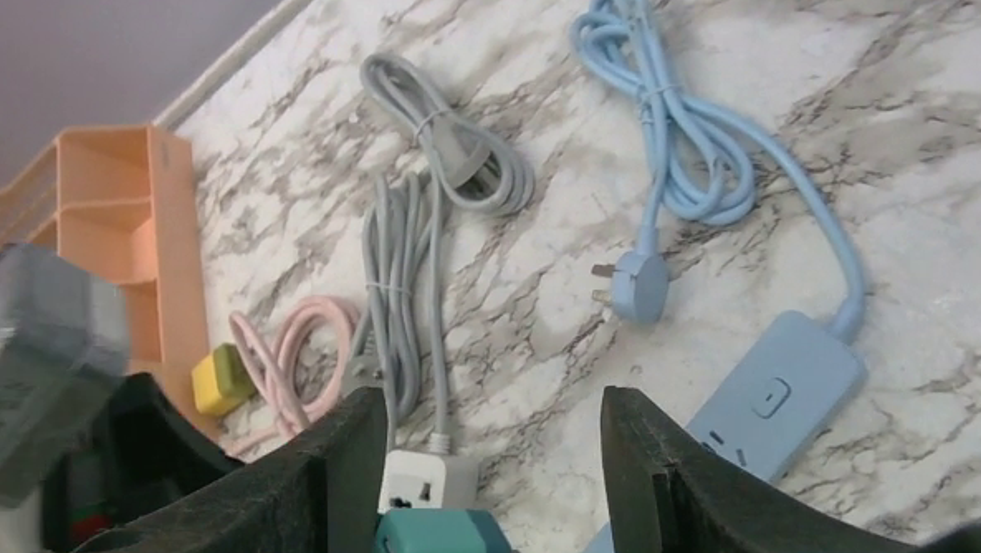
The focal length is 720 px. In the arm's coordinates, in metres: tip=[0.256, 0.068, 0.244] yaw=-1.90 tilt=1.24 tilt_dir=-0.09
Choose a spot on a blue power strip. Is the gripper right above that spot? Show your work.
Blue power strip: at (778, 399)
Going straight down, the gripper lands at: (786, 467)
Gap right in the image ≈ 0.007 m
Gap up in the image ≈ 0.028 m
Image right, in the arm's axes = (cos(yaw), sin(yaw)) = (cos(-1.90), sin(-1.90)) = (-0.323, -0.946)
Image up, in the arm's axes = (-sin(yaw), cos(yaw)) = (0.946, -0.323)
Move = gap right * image right + gap up * image up = 0.007 * (-0.323, -0.946) + 0.028 * (0.946, -0.323) = (0.024, -0.016) m
Goal = tip + move = (0.256, 0.068) + (0.024, -0.016) = (0.280, 0.052) m
Distance to move = sqrt(0.024^2 + (-0.016)^2) = 0.029 m
Lined up (within 0.02 m)? 0.029 >= 0.02, so no
